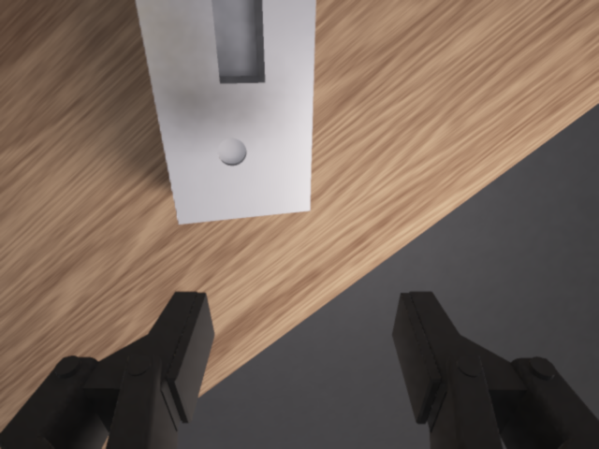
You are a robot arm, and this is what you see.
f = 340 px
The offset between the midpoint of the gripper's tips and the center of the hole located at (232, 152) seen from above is 1.3 cm.
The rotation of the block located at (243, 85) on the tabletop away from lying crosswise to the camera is 89 deg.
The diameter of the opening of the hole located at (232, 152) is 1.7 cm.
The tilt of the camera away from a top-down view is 33 deg.
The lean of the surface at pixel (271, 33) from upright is 90 deg.
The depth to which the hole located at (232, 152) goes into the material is 0.4 cm.
